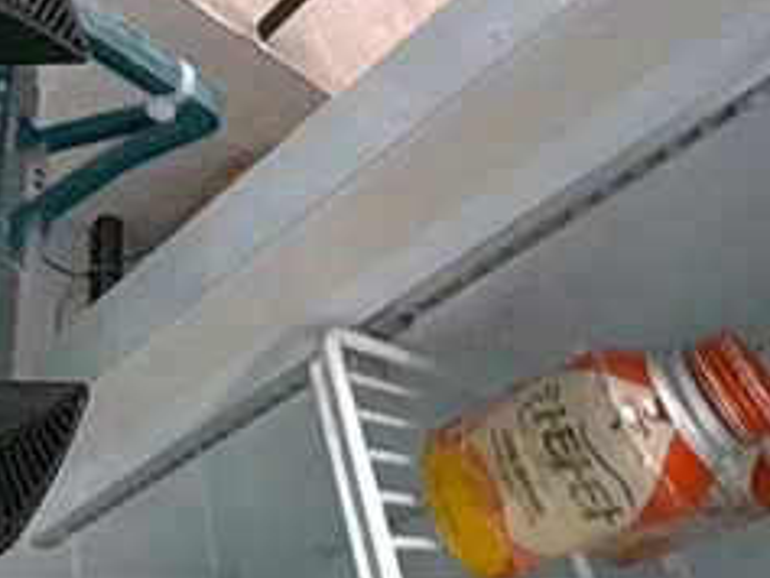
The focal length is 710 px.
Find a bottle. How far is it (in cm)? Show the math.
Location: (579, 469)
Edges: (444, 534), (769, 372)
Size in the image = sqrt((769 - 444)^2 + (534 - 372)^2) = 363 px
Real size: about 12.9 cm
Depth = focal length * real size / size in the image = 710 * 12.9 / 363 = 25.2 cm
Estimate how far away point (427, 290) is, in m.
0.312
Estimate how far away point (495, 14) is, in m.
0.228
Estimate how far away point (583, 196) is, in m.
0.282
